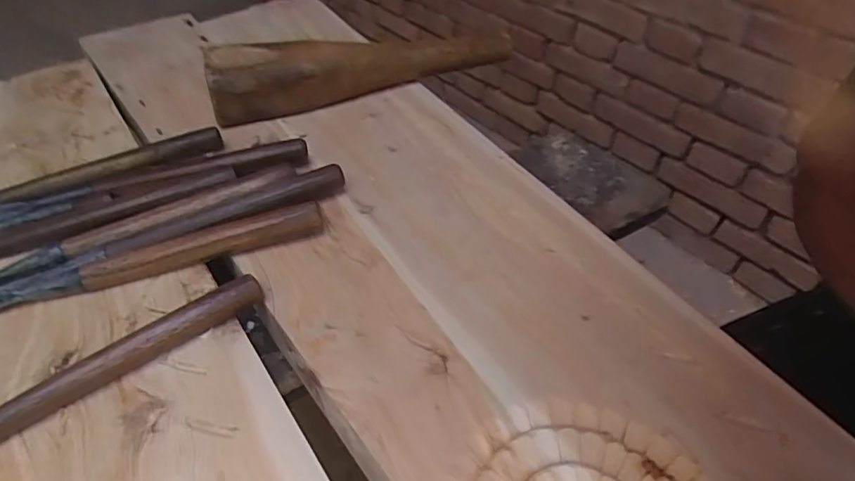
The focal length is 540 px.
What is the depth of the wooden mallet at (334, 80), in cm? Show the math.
Edges: (207, 88), (511, 51)
Real span ≈ 27.4 cm
Apparent span = √((511 - 207)² + (88 - 51)²) = 306 px
Depth = focal length · real span / apparent span = 540 · 27.4 / 306 = 48.4 cm
